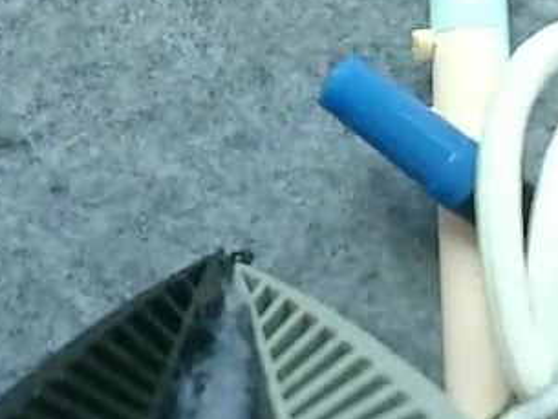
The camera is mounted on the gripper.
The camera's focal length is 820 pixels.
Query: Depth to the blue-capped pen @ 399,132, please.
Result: The camera is 12.0 cm from the blue-capped pen @ 399,132.
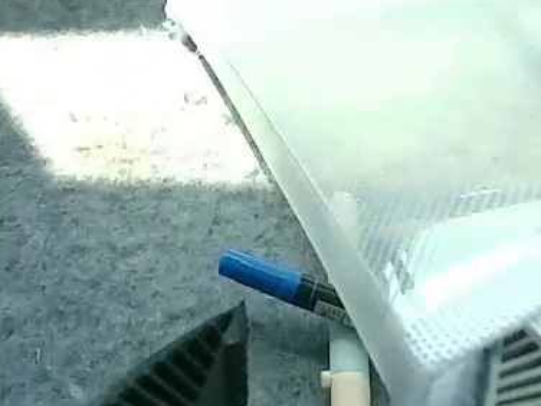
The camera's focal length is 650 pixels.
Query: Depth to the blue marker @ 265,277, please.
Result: The camera is 19.7 cm from the blue marker @ 265,277.
